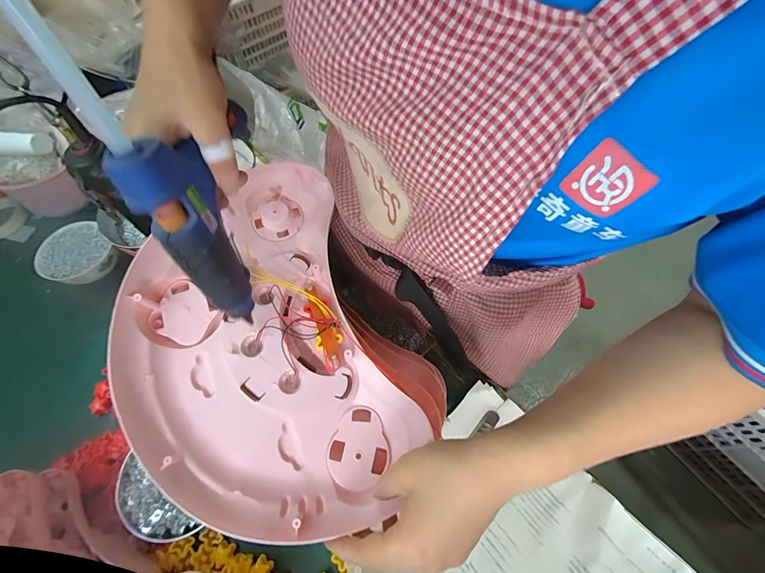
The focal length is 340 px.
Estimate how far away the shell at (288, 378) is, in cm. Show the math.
Endpoints: (151, 236), (324, 540)
Physical size ≈ 32.2 cm
Size in the image = sqrt((324 - 151)^2 + (540 - 236)^2) = 350 px
Distance from the camera = focal length * physical size / size in the image = 340 * 32.2 / 350 = 31.3 cm
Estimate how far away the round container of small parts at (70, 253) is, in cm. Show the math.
Endpoints: (35, 253), (119, 253)
Physical size ≈ 13.6 cm
Size in the image = 119 - 35 = 84 px
Distance from the camera = focal length * physical size / size in the image = 340 * 13.6 / 84 = 55.0 cm
